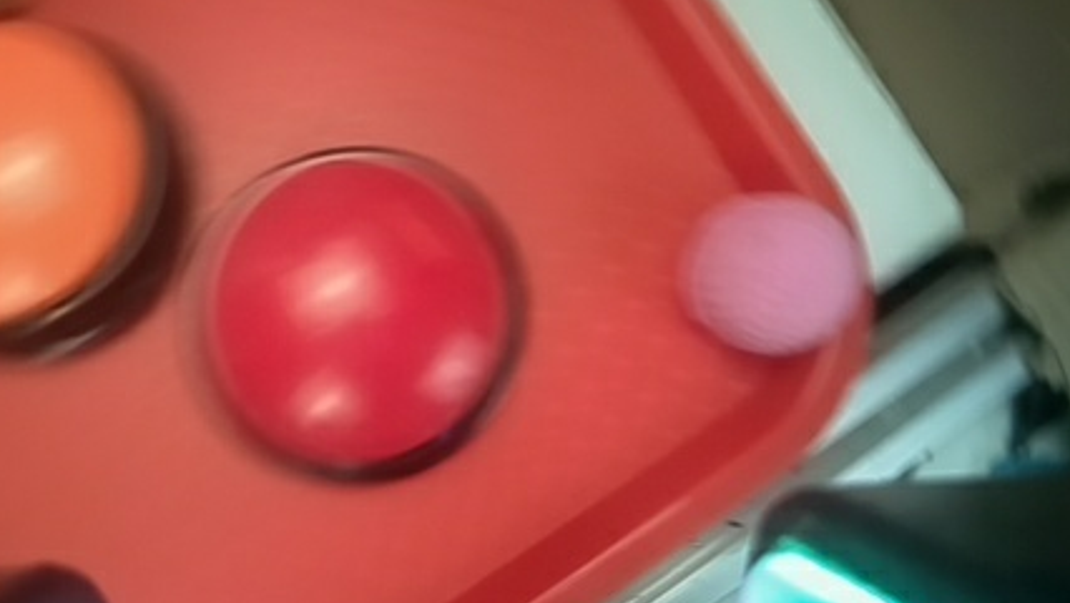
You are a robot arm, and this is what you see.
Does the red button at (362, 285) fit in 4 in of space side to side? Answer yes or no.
Yes

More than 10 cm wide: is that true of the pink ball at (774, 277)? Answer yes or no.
No

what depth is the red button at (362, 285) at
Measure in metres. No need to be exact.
0.20 m

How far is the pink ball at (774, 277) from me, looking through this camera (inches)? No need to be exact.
8 in

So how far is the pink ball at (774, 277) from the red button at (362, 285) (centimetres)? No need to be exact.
10 cm

